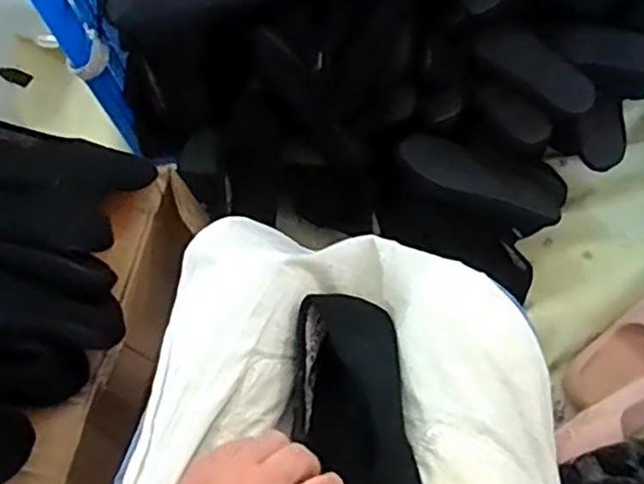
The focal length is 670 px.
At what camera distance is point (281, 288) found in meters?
0.561

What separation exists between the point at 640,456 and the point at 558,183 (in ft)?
1.410

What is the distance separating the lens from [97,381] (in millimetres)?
726

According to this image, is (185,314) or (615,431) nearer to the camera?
(185,314)

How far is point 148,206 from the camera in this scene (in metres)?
0.785

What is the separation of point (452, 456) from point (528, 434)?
6.7 centimetres

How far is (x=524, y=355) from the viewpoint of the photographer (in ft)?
1.771

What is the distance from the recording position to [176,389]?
1.768ft

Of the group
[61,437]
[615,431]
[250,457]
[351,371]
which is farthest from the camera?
[615,431]

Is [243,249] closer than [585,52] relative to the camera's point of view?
Yes

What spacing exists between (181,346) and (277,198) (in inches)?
17.36

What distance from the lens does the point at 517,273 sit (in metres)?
0.924

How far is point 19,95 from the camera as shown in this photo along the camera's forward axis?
1.202 meters

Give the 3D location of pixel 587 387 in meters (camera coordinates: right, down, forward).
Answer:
(0.361, 0.195, 0.907)

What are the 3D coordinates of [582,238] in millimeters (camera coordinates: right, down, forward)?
(398, -7, 1003)

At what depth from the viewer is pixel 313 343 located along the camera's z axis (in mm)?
562

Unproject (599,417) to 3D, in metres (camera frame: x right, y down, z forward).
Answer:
(0.341, 0.212, 0.823)

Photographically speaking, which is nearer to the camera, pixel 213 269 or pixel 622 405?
pixel 213 269

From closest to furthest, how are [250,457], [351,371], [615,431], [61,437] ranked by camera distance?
[250,457]
[351,371]
[61,437]
[615,431]

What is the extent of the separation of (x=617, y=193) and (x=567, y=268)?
0.148m

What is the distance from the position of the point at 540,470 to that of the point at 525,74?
55.0cm

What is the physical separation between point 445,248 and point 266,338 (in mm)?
445

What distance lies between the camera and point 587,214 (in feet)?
3.322
